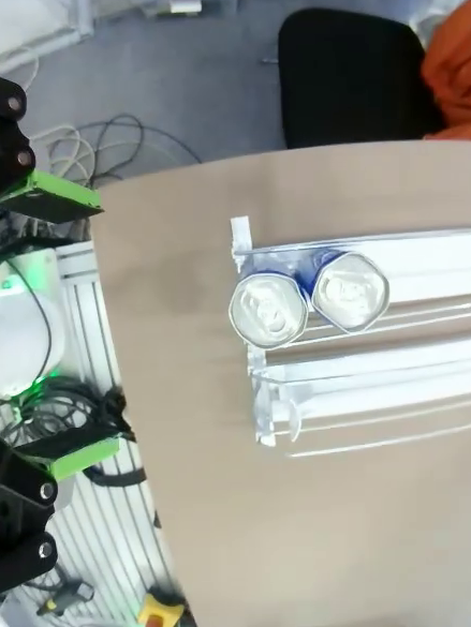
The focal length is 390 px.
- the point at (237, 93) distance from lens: 118.8 centimetres
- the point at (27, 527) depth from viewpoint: 8.9 centimetres
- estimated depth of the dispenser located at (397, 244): 36.7 centimetres
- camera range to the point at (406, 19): 110.5 centimetres
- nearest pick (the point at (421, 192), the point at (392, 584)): The point at (421, 192)
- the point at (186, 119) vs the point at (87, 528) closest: The point at (87, 528)
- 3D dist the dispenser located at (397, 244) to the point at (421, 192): 6.3 centimetres
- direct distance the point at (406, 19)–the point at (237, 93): 78.7 centimetres
